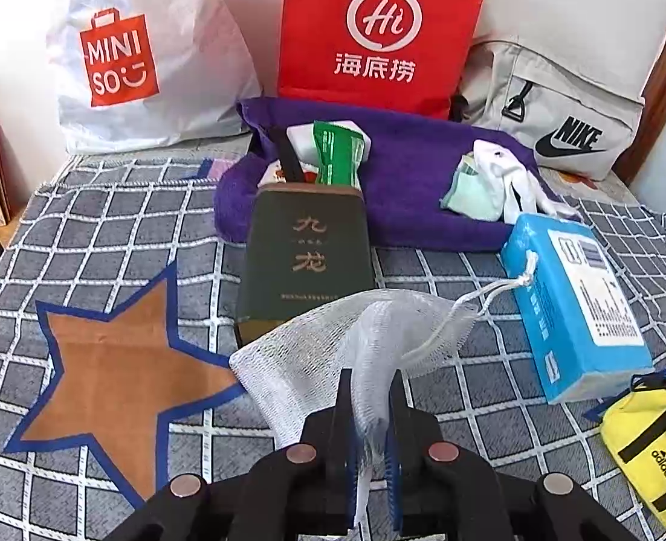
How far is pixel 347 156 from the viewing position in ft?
1.152

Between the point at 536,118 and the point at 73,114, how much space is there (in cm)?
59.2

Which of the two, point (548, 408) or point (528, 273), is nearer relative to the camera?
point (548, 408)

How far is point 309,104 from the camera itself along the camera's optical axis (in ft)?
1.374

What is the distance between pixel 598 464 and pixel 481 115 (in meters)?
0.456

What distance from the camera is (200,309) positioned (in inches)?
10.01

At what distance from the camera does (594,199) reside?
0.455 m

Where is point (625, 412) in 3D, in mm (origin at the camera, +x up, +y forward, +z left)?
(-94, 177, -194)

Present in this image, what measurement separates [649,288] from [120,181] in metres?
0.618

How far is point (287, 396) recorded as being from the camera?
129 mm

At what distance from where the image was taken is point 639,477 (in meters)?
0.154

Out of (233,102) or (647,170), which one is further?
(647,170)

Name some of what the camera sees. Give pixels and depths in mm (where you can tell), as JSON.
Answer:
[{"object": "white Miniso bag", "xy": [145, 41], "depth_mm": 264}, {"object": "blue tissue pack", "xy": [574, 307], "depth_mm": 224}, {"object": "green packet", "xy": [338, 150], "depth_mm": 353}, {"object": "dark green box", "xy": [308, 259], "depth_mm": 217}, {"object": "red paper bag", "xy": [381, 11], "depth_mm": 340}, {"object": "white mesh net bag", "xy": [314, 349]}]

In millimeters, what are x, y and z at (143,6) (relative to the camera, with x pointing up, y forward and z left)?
(235, 237, 175)

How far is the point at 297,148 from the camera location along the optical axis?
0.360m

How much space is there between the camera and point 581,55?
0.473 m

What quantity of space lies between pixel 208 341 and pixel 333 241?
10.8 cm

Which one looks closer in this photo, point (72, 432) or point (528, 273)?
point (72, 432)
